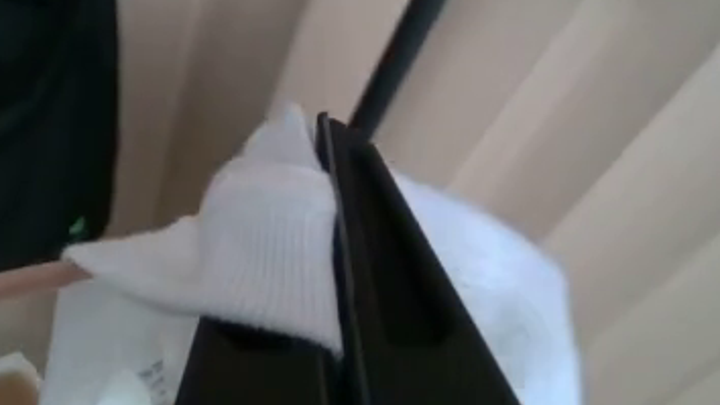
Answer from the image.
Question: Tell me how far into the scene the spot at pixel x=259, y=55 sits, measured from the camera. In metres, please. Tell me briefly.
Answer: Depth: 0.663 m.

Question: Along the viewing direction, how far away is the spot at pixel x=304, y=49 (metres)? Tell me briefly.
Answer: The spot at pixel x=304, y=49 sits about 0.645 m away.

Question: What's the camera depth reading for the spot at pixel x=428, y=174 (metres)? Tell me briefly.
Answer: The camera is 0.786 m from the spot at pixel x=428, y=174.

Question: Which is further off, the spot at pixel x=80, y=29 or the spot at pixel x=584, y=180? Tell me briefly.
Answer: The spot at pixel x=584, y=180, it's more distant.

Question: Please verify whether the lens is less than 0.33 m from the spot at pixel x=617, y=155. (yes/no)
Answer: no

